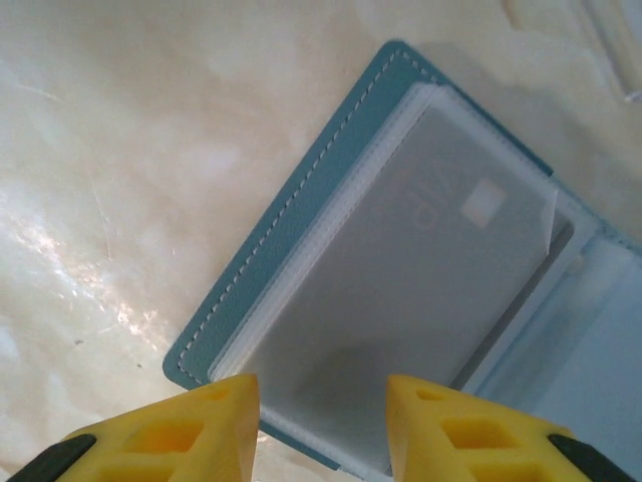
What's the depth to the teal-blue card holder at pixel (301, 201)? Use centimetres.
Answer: That's 10.1cm.
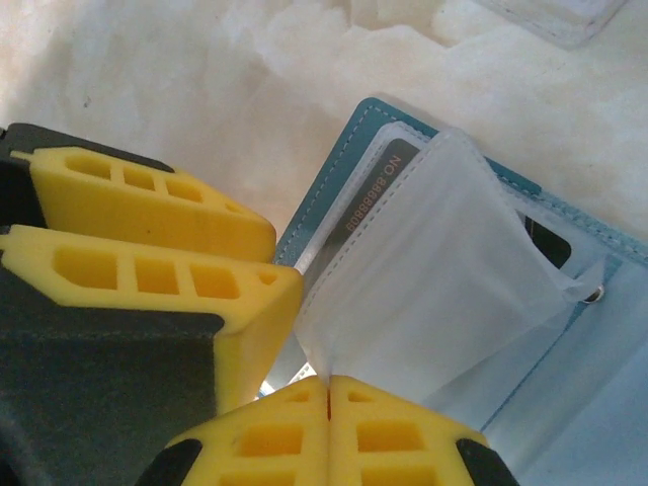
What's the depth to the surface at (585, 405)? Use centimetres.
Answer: That's 9.9cm.
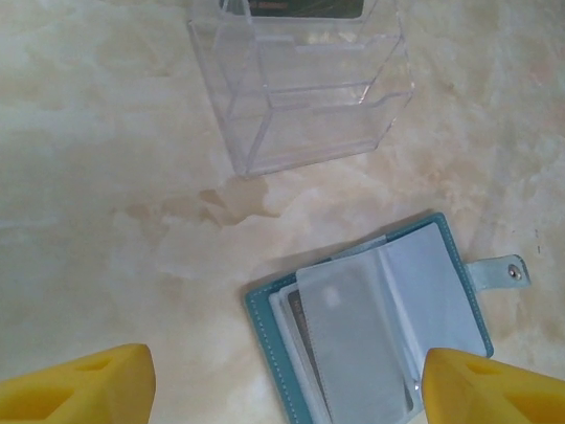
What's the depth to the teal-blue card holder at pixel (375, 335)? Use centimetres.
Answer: That's 22.6cm.
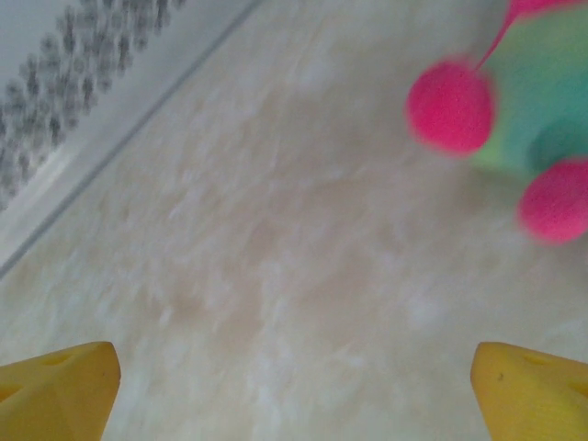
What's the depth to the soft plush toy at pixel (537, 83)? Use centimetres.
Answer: That's 14.8cm.
